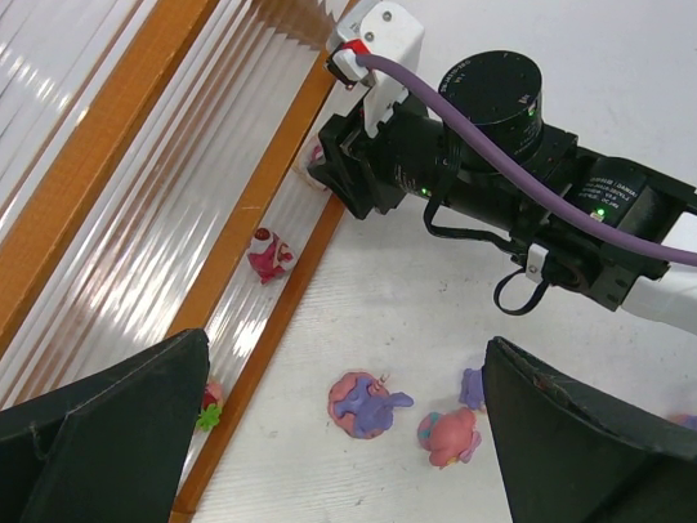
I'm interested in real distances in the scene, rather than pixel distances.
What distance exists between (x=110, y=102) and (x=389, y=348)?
350mm

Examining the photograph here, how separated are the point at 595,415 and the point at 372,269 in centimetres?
43.9

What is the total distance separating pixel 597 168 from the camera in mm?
304

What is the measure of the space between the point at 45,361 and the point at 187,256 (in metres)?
0.159

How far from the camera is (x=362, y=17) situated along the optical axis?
31.8cm

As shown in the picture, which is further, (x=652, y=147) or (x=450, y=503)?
(x=652, y=147)

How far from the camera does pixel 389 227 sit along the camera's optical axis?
53.3 cm

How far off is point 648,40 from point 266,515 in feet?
2.257

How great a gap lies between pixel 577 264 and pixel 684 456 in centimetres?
25.9

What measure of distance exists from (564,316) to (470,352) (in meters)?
0.112

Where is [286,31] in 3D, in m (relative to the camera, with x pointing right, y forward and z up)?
(-0.066, 0.556, 0.247)

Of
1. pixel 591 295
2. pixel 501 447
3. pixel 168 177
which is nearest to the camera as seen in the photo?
pixel 501 447

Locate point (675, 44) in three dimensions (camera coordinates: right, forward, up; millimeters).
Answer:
(400, 615, 265)

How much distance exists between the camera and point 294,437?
0.479 m

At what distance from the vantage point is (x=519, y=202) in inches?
12.63

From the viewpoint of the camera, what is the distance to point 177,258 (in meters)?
0.503

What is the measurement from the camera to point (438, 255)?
0.531 meters

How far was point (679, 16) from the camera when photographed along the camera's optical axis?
2.046ft

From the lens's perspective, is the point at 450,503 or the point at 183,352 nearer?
the point at 183,352

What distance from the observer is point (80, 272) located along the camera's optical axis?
1.595 feet

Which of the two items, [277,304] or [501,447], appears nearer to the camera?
[501,447]

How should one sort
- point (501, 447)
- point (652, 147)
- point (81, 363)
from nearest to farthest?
point (501, 447), point (81, 363), point (652, 147)

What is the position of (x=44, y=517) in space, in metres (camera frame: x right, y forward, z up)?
(-0.046, 0.075, -0.038)
